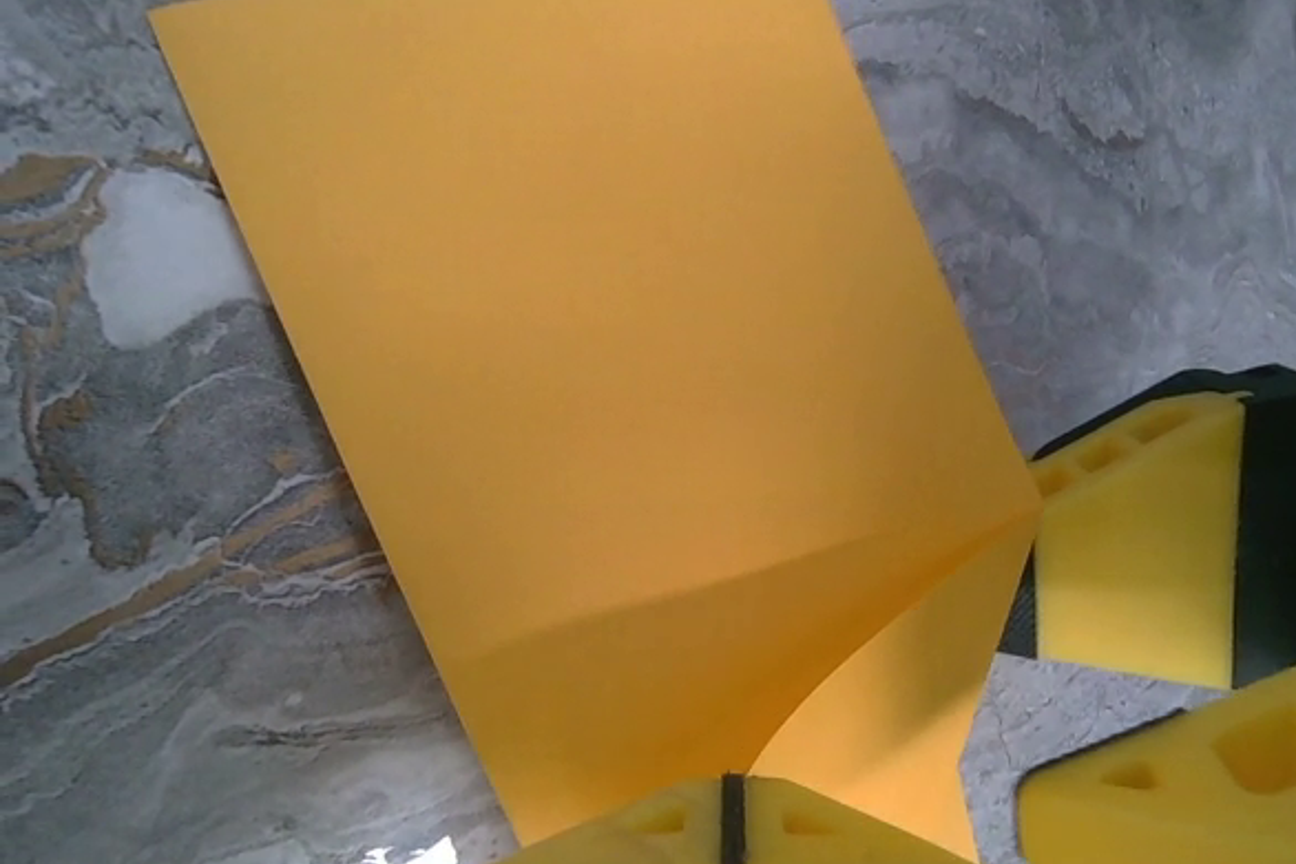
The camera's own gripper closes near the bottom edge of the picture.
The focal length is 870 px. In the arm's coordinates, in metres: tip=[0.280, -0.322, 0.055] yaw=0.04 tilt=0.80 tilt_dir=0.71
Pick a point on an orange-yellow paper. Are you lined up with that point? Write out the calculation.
Orange-yellow paper: pixel (587, 239)
Going straight down, the gripper lands at: (565, 758)
Error right in the picture ≈ 0.001 m
Error up in the picture ≈ 0.073 m
Picture right, in the arm's axes = (cos(yaw), sin(yaw)) = (cos(0.04), sin(0.04)) = (0.999, 0.040)
Picture up, in the arm's axes = (-sin(yaw), cos(yaw)) = (-0.040, 0.999)
Move = error right × picture right + error up × picture up = 0.001 × (0.999, 0.040) + 0.073 × (-0.040, 0.999) = (-0.002, 0.073) m
New position = tip + move = (0.280, -0.322) + (-0.002, 0.073) = (0.278, -0.249) m
Length of the move = √((-0.002)² + 0.073²) = 0.073 m
Lined up (within 0.02 m)? 0.073 ≥ 0.02, so no
